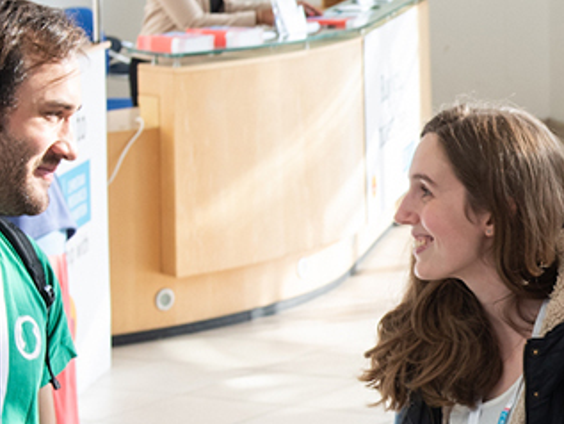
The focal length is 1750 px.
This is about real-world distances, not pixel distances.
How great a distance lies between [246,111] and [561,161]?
19.6ft

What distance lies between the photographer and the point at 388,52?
33.0 ft

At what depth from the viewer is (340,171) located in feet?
29.7

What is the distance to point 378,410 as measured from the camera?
6992 mm

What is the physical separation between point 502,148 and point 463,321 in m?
0.23

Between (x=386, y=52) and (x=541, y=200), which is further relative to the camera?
(x=386, y=52)

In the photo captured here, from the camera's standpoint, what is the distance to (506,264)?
2.24 meters

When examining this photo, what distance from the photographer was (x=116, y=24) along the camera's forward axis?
13.0 meters

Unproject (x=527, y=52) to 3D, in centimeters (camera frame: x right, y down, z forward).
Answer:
(197, -129, 1400)

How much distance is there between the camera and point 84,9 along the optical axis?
967cm

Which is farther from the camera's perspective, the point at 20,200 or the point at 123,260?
the point at 123,260

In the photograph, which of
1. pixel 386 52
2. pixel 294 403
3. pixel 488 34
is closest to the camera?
pixel 294 403

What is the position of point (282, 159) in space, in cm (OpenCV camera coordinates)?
(0, -25, 848)

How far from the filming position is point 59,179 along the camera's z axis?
21.5 feet

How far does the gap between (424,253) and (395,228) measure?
8.53 m

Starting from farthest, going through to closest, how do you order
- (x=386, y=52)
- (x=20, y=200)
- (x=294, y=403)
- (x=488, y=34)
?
(x=488, y=34), (x=386, y=52), (x=294, y=403), (x=20, y=200)

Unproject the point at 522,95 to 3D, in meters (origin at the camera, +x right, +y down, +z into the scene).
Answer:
(1.92, -0.94, 13.93)

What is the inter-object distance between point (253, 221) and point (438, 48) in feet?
18.9

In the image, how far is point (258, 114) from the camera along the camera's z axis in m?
8.32

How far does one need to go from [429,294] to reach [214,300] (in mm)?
6069

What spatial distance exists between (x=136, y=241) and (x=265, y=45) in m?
1.11

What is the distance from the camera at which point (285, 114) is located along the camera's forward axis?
8.48 meters
